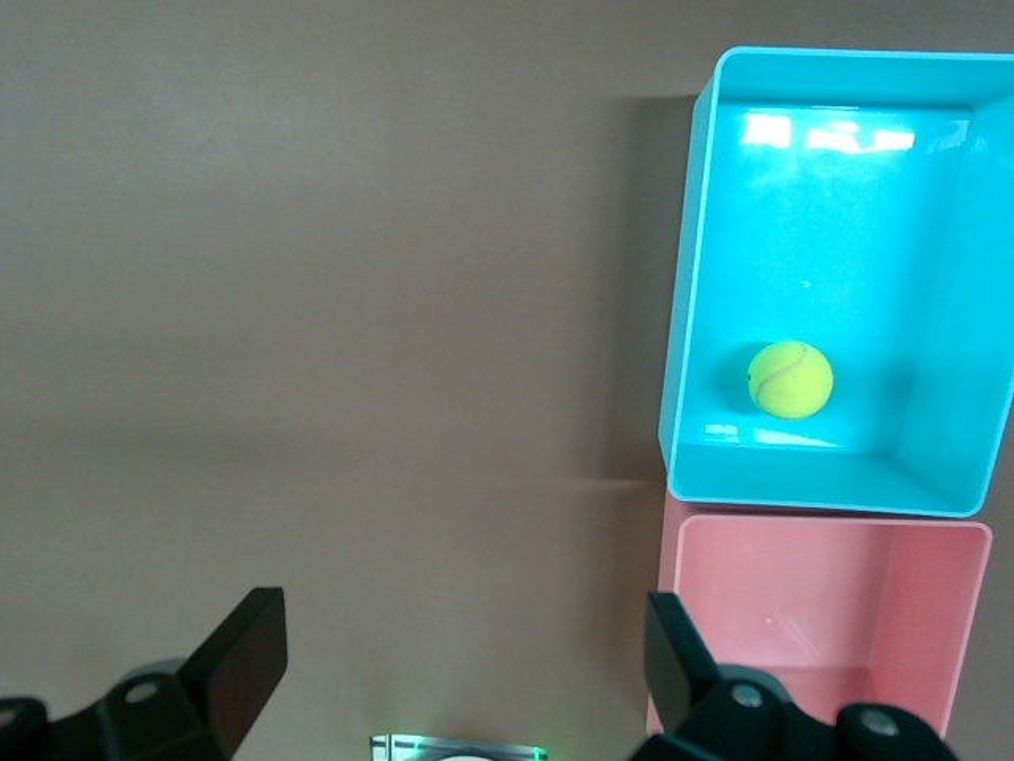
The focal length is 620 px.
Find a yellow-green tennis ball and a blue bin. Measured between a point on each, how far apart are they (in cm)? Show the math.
Yellow-green tennis ball: at (789, 381), depth ~ 49.2 cm
Blue bin: at (685, 317), depth ~ 45.5 cm
Gap in the image plane ~ 10.6 cm
Depth gap = 49.2 - 45.5 = 3.7 cm
Straight-line distance = sqrt(gap in the image plane**2 + depth gap**2) = sqrt(10.6**2 + 3.7**2) = 11.2 cm
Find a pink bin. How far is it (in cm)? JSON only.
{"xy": [824, 609], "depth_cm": 59.6}
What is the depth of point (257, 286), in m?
0.542
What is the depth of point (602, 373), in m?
0.548
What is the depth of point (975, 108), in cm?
47.4
